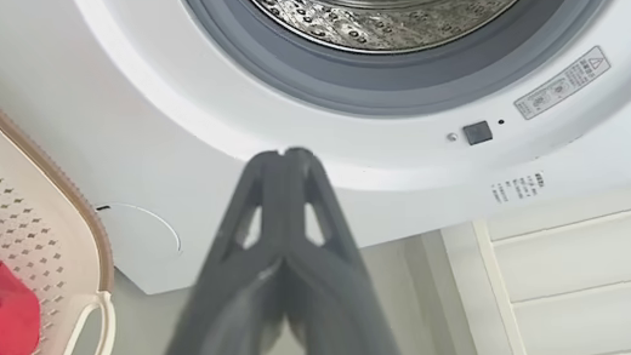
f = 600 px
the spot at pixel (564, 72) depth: 49.7 centimeters
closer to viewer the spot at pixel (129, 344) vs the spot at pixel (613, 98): the spot at pixel (613, 98)
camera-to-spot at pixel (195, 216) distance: 64.4 centimeters
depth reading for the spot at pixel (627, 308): 187.7 centimeters
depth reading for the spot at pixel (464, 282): 211.6 centimeters
